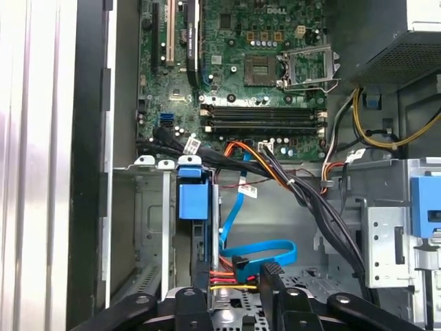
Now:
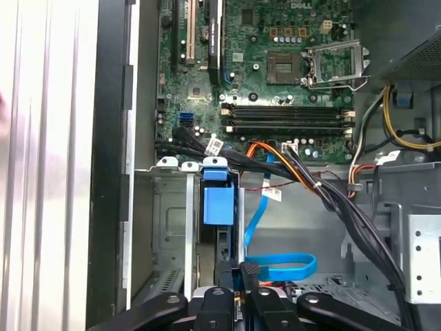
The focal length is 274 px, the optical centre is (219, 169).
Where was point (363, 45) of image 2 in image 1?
[334, 50]
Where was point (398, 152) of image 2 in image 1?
[364, 150]
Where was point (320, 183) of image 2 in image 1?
[293, 180]
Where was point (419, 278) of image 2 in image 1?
[376, 264]
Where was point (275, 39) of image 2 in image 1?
[252, 43]
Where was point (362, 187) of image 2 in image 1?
[334, 183]
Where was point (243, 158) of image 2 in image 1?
[220, 157]
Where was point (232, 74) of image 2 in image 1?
[211, 76]
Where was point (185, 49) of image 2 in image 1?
[164, 51]
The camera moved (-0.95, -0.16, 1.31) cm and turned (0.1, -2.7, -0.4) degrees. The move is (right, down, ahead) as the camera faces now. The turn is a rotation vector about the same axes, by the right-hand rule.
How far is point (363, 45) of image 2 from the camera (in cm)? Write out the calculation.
Match in image 1: (334, 50)
Lens distortion: small
Corrected for the turn = (334, 50) rotated by (-0.1, 2.7, 0.4) degrees = (350, 49)
Disparity in x = 350 - 363 = -13 px
Pixels from centre = 350 - 219 = 131 px
Depth = (focal length × move right - pixels from centre × move ahead) / disparity = (274 × (-0.95) - 131 × 1.31) / (-13) = (-260.3 - 171.61) / (-13) = -431.91 / (-13) = 33.2 cm
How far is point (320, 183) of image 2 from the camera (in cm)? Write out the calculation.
Match in image 1: (293, 180)
Lens distortion: small
Corrected for the turn = (293, 180) rotated by (-0.1, 2.7, 0.4) degrees = (307, 181)
Disparity in x = 307 - 320 = -13 px
Pixels from centre = 307 - 219 = 88 px
Depth = (focal length × move right - pixels from centre × move ahead) / disparity = (274 × (-0.95) - 88 × 1.31) / (-13) = (-260.3 - 115.28) / (-13) = -375.58 / (-13) = 28.9 cm
